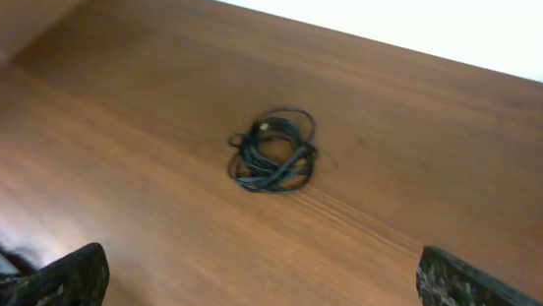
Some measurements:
depth order the point at (400, 4) vs the point at (138, 298) - farther = the point at (400, 4)
farther item, the point at (86, 39) vs the point at (250, 183) = the point at (86, 39)
sensor-to-point at (303, 187) distance = 0.555 metres
